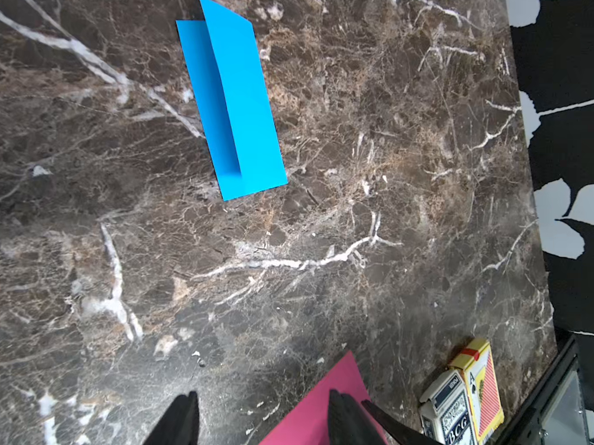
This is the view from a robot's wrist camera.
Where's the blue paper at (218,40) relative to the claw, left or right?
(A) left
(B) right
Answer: (A)
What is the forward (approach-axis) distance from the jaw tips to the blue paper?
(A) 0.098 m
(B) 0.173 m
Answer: (B)
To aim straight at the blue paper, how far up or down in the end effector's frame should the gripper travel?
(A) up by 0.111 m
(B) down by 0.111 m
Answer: (A)
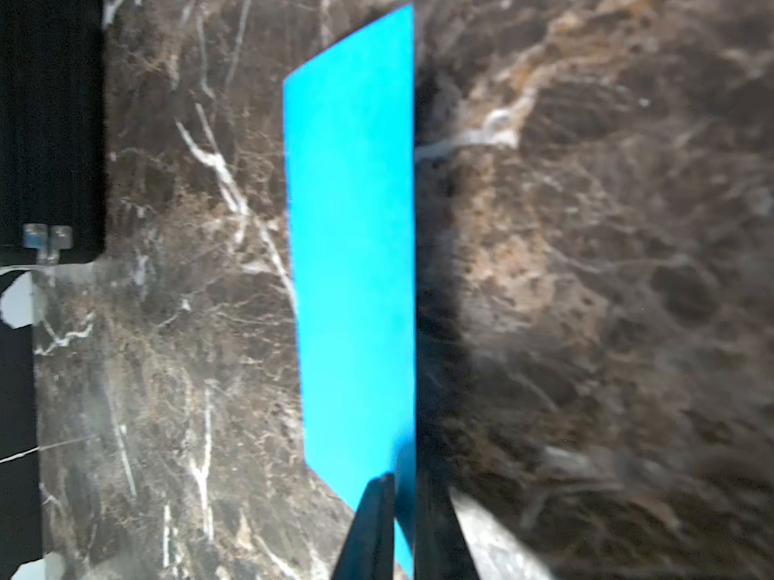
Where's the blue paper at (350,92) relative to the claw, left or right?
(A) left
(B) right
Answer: (A)
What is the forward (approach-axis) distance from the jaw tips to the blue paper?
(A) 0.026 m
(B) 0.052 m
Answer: (B)
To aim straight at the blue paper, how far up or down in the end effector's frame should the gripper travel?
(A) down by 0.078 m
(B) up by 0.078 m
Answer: (B)
